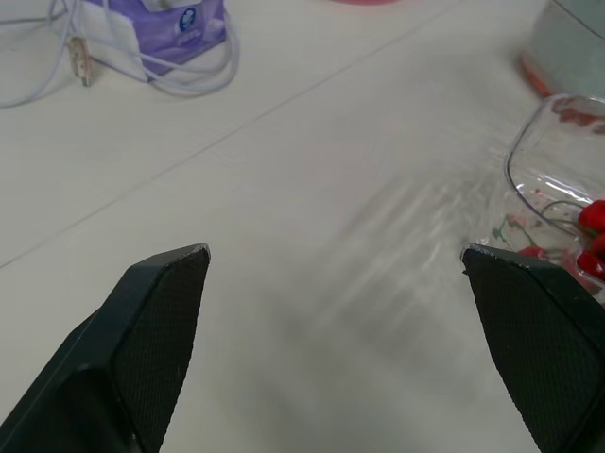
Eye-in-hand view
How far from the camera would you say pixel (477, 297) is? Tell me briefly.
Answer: Roughly 9.6 cm from the viewpoint.
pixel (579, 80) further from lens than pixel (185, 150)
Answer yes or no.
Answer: Yes
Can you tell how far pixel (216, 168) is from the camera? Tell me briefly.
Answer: Its depth is about 27.4 cm.
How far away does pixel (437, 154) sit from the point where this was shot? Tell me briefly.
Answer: About 30.3 cm.
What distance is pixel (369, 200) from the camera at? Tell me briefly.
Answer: 26.5 cm from the camera.
